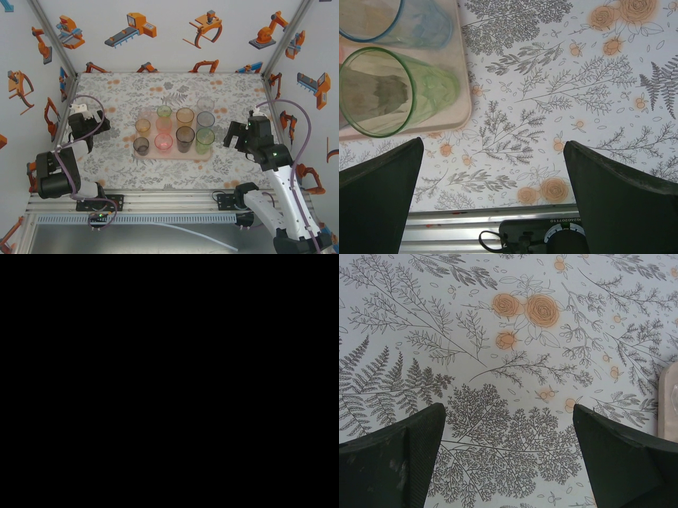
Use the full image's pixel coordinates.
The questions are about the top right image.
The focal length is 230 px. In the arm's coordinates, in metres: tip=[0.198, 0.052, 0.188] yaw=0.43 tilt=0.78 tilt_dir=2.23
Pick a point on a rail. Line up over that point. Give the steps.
Rail: at (448, 234)
Where the gripper would land: (522, 115)
Offset right in the picture ≈ -0.119 m
Offset up in the picture ≈ -0.205 m
Picture right, in the arm's axes = (cos(yaw), sin(yaw)) = (cos(0.43), sin(0.43)) = (0.909, 0.417)
Picture up, in the arm's axes = (-sin(yaw), cos(yaw)) = (-0.417, 0.909)
Move = offset right × picture right + offset up × picture up = -0.119 × (0.909, 0.417) + (-0.205) × (-0.417, 0.909) = (-0.023, -0.236) m
Goal = tip + move = (0.198, 0.052) + (-0.023, -0.236) = (0.175, -0.184) m
Length of the move = √((-0.023)² + (-0.236)²) = 0.237 m
Lined up before the move (within 0.02 m)? 0.237 ≥ 0.02, so no
